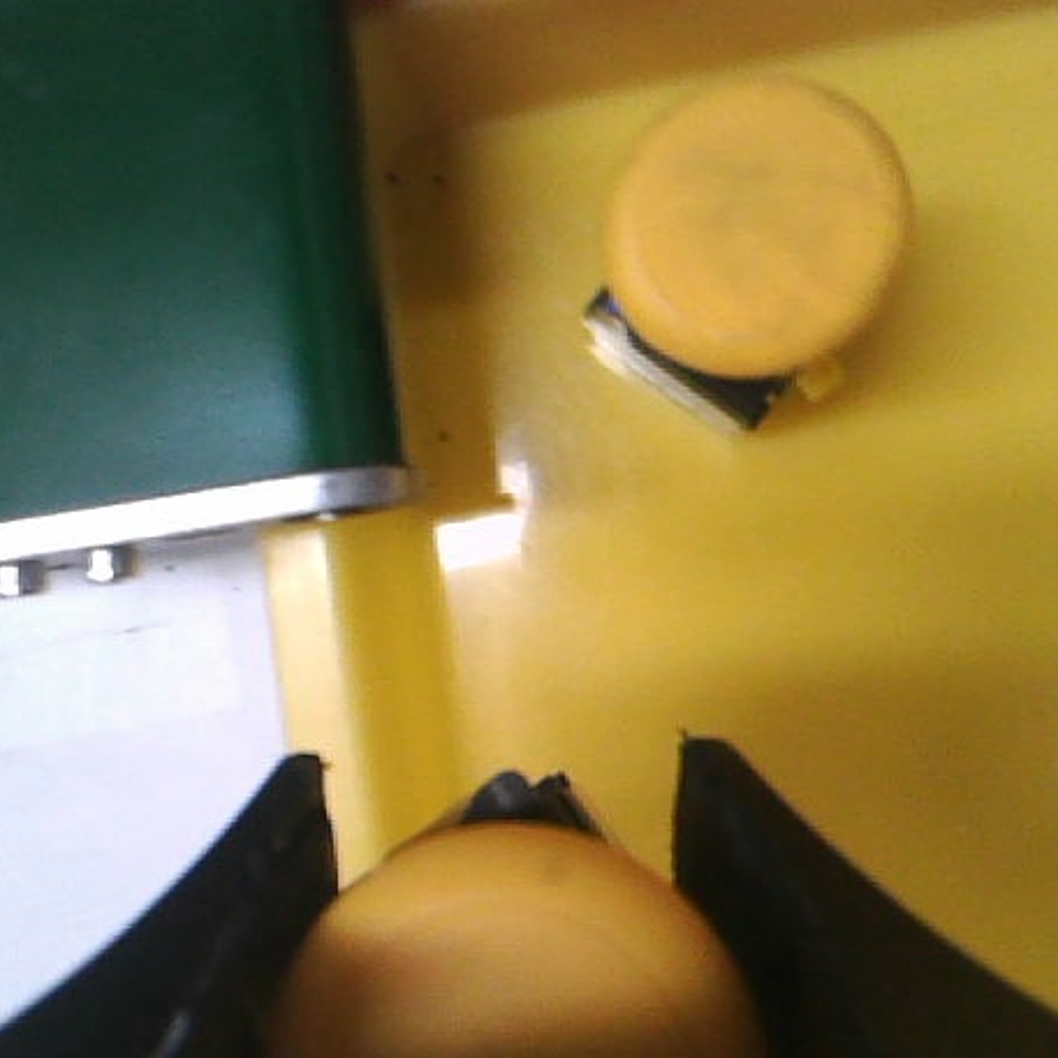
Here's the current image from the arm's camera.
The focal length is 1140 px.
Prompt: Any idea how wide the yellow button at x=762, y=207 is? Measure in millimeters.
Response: Around 35 millimeters across.

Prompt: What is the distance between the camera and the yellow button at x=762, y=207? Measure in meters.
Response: 0.139 meters from the camera.

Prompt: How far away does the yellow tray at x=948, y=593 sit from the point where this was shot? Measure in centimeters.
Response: 20.6 centimeters, roughly.

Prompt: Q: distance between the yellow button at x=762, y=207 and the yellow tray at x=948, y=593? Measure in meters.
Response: I get 0.098 meters.

